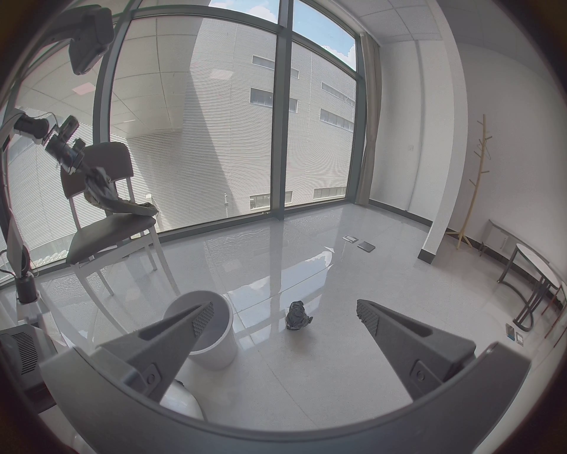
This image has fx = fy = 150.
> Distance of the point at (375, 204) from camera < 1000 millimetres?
No.
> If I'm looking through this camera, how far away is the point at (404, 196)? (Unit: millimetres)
It's 1845 millimetres away.
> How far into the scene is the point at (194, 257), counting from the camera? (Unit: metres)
Its depth is about 0.925 metres.
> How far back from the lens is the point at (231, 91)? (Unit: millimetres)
Its depth is about 956 millimetres.
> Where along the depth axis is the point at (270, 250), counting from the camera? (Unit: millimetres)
That's 1053 millimetres.
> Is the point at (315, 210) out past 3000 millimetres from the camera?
No.
